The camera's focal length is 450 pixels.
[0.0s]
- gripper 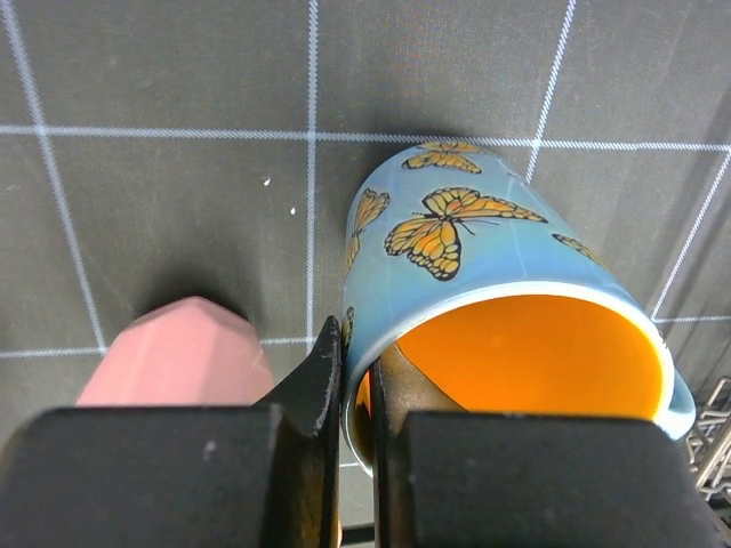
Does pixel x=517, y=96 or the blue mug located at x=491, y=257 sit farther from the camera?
pixel x=517, y=96
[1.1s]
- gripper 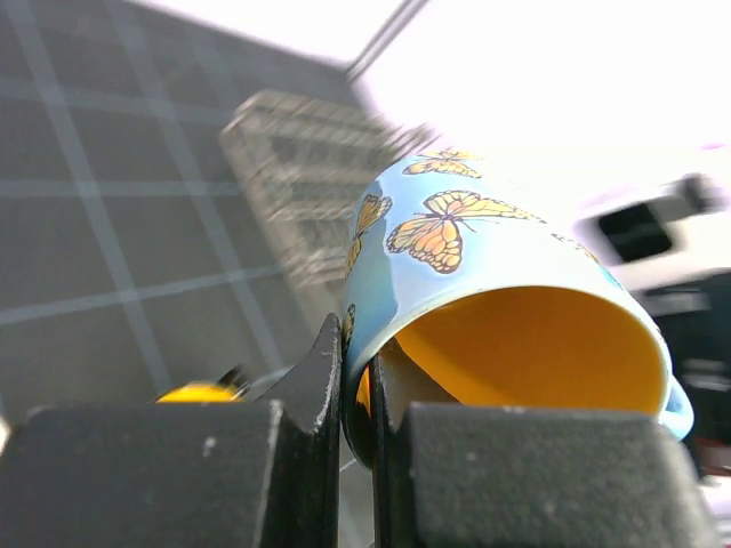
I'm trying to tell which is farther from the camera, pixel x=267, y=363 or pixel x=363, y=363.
pixel x=267, y=363
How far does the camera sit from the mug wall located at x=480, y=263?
about 10.2 cm
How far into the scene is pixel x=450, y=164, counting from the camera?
about 16.2 cm
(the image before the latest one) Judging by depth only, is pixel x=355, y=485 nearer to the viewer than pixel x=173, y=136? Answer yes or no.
no
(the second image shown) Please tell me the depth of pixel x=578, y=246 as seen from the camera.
about 11.9 cm
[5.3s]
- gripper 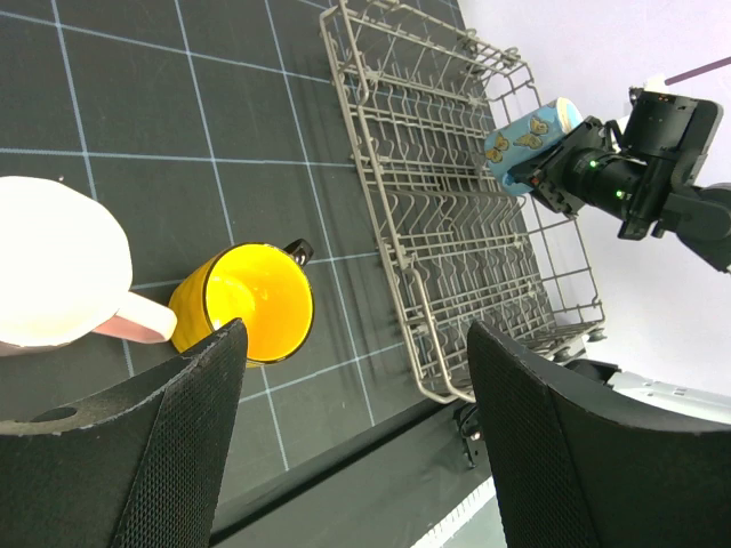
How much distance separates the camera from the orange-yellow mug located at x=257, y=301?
about 38.4 cm
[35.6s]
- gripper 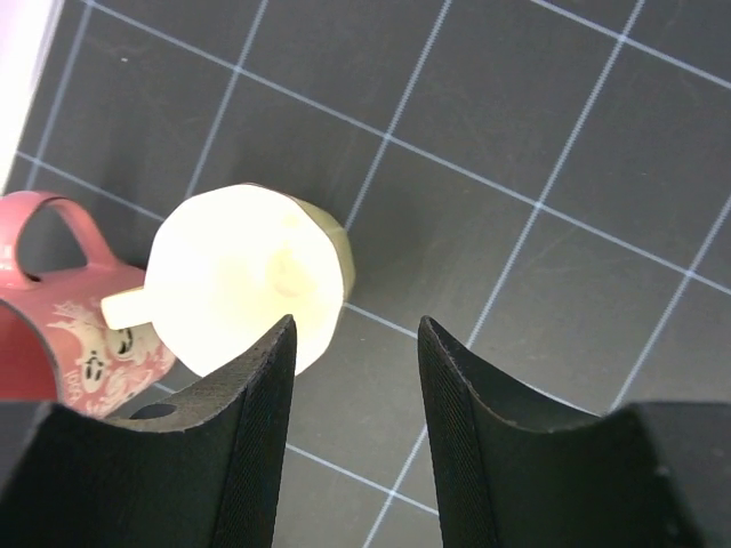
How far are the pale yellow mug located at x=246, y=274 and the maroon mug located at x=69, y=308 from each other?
about 9.0 cm
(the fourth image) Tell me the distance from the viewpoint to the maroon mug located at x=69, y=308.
about 20.7 cm
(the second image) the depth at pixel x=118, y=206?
about 41.8 cm
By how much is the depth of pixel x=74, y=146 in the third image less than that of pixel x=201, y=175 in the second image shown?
17.7 cm
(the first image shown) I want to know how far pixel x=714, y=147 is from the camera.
about 22.3 cm
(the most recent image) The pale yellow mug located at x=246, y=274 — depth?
about 19.1 cm
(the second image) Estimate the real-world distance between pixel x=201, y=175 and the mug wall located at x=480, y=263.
about 47.5 cm
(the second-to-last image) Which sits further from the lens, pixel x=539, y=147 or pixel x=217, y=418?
pixel x=539, y=147
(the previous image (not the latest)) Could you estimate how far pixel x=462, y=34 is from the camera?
about 63.4 cm
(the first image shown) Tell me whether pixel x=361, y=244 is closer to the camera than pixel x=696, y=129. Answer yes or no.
yes
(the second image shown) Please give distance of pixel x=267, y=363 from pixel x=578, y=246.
about 37.1 cm
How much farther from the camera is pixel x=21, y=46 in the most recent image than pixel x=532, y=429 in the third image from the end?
25.2 cm
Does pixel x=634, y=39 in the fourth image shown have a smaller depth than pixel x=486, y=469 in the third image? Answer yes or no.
yes
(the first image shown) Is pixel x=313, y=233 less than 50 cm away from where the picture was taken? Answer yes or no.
yes
